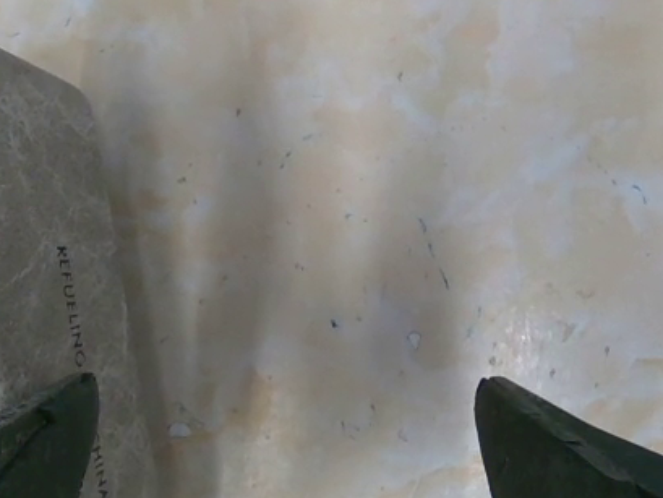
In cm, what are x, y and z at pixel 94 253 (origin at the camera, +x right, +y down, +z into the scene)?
(-6.6, 0.1, 17.4)

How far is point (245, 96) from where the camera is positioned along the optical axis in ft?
0.689

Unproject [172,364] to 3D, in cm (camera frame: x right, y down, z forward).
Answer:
(-5.3, 3.9, 20.9)

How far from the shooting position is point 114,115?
212 mm

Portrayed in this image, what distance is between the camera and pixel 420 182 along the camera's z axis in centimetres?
20.6

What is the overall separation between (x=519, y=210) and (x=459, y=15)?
64 mm

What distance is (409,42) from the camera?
20.8cm

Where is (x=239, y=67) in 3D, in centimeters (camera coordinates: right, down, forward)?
(-3.0, -5.9, 21.0)

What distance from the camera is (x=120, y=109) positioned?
8.35 inches

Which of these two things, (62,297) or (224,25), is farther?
(224,25)

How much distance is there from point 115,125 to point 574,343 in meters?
0.165

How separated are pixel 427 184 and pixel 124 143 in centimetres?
10.1

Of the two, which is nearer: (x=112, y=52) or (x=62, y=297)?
(x=62, y=297)

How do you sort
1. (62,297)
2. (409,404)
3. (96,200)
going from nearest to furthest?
(62,297) < (96,200) < (409,404)

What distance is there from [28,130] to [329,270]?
0.097 meters

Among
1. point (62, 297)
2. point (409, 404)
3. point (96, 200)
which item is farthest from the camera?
point (409, 404)

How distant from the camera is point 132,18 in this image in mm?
213

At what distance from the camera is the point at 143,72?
0.212m

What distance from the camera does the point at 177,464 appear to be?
8.18 inches

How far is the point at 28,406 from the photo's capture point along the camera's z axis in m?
0.113

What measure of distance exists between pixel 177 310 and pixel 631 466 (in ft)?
0.499

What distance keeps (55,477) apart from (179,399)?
90 millimetres

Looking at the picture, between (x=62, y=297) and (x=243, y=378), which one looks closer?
(x=62, y=297)
